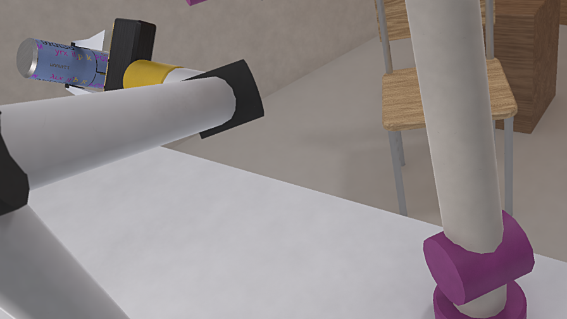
Looking through the camera, the point at (x=30, y=82) is about two hundred forty-six centimetres away.
Relative to the camera, the point at (x=476, y=201) sits at a depth of fifty-four centimetres.
From the lens, the can at (x=61, y=63) is about seventy-one centimetres away.
The point at (x=16, y=293) lies at roughly thirty centimetres from the camera.
Measured point to point, the can at (x=61, y=63) and the point at (x=457, y=92) are fifty-one centimetres apart.
